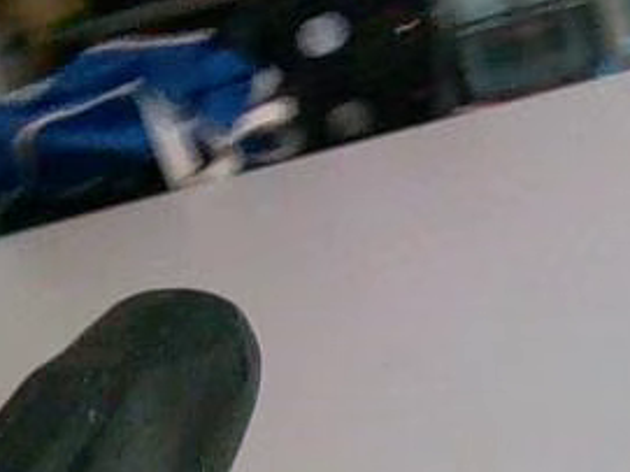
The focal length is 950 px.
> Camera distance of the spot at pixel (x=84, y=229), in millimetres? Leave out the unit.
883
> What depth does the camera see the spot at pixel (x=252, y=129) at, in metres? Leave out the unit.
1.001
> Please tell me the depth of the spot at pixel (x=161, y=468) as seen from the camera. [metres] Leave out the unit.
0.082
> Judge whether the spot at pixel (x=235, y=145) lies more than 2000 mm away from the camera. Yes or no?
no
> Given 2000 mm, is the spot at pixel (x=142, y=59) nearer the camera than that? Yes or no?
yes
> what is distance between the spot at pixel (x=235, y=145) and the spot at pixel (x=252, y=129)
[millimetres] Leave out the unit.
29
